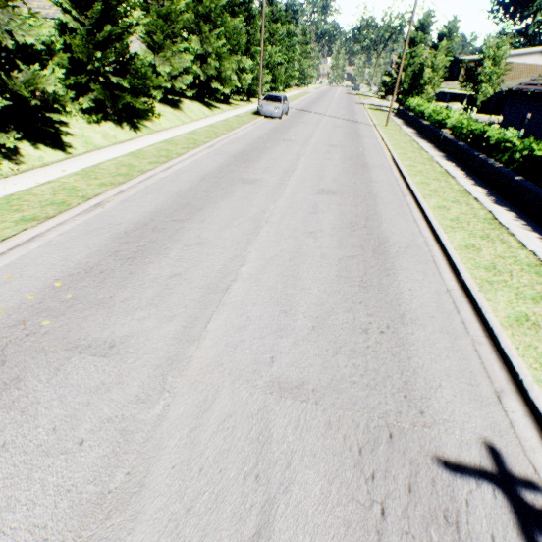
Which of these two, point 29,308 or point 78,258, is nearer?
point 29,308

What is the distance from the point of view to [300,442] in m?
3.42

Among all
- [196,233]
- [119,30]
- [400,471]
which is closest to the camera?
[400,471]

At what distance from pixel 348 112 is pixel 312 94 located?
26281 millimetres

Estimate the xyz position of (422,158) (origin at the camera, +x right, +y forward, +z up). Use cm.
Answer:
(775, 1558, 575)

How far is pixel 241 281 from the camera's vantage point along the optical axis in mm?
5800

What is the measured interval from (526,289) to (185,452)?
6659mm

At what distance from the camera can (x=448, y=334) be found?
16.4ft

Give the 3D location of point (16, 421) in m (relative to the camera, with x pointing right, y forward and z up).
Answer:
(-2.66, 3.44, -1.57)

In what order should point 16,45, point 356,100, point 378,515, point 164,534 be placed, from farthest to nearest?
point 356,100, point 16,45, point 378,515, point 164,534

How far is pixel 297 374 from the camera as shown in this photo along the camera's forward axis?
13.6 ft

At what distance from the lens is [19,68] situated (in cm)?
974

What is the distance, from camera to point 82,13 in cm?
1268

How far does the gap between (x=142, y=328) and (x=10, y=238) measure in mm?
3976

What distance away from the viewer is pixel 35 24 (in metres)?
8.70

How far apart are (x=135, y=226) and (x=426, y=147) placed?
1779 centimetres

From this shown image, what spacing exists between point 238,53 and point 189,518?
3281 cm

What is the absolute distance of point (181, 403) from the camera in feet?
12.2

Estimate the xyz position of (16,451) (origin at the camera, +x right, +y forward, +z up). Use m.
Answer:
(-2.47, 3.20, -1.74)

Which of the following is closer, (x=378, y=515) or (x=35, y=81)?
(x=378, y=515)

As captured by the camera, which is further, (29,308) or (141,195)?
(141,195)

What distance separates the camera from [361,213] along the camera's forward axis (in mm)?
9014

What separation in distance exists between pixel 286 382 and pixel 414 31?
71.1 meters
